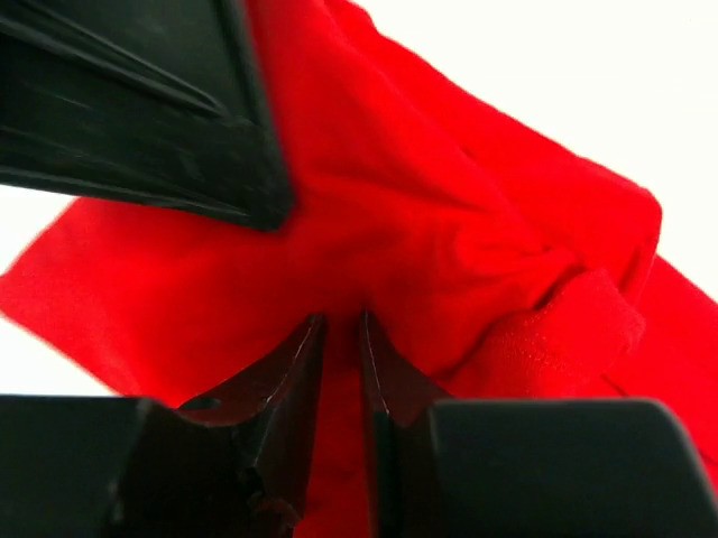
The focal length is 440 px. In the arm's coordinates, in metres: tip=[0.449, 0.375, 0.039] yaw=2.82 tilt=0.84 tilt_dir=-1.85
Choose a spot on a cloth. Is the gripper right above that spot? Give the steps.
Cloth: pixel (499, 252)
Spot straight below the gripper: (340, 324)
Gap right in the picture: about 0.051 m
Gap up in the picture: about 0.025 m
Picture right, in the arm's axes = (cos(yaw), sin(yaw)) = (cos(2.82), sin(2.82)) = (-0.949, 0.316)
Picture up, in the arm's axes = (-sin(yaw), cos(yaw)) = (-0.316, -0.949)
Move = gap right * picture right + gap up * picture up = 0.051 * (-0.949, 0.316) + 0.025 * (-0.316, -0.949) = (-0.056, -0.008) m
Goal = tip + move = (0.449, 0.375) + (-0.056, -0.008) = (0.393, 0.367) m
Distance to move = sqrt((-0.056)^2 + (-0.008)^2) = 0.057 m
Lined up (within 0.02 m)? 0.057 >= 0.02, so no
